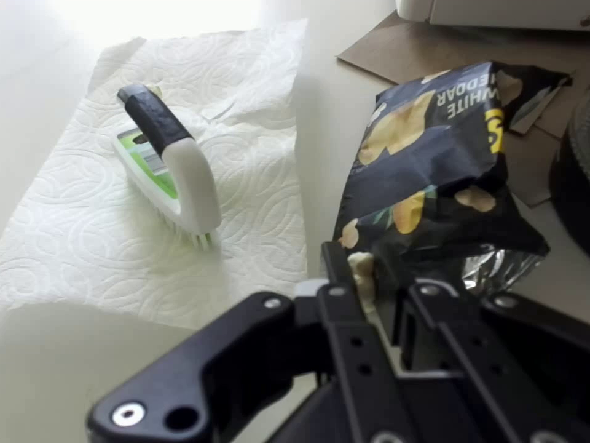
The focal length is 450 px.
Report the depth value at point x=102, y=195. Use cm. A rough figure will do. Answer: 28 cm
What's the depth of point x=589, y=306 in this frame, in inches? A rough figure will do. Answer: 10 in
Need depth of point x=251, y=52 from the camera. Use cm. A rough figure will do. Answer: 37 cm
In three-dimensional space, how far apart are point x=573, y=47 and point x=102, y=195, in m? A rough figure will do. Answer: 0.39 m
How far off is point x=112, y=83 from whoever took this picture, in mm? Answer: 364 mm
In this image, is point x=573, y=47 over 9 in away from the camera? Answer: yep
